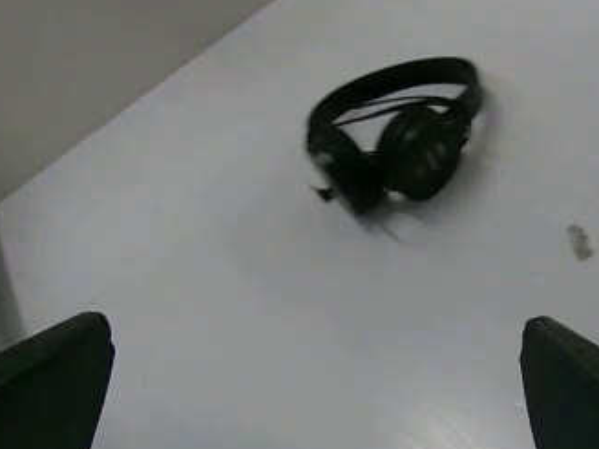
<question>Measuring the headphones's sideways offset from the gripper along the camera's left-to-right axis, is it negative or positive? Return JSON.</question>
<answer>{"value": "positive"}</answer>
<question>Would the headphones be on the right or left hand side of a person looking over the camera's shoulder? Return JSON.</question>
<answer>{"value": "right"}</answer>
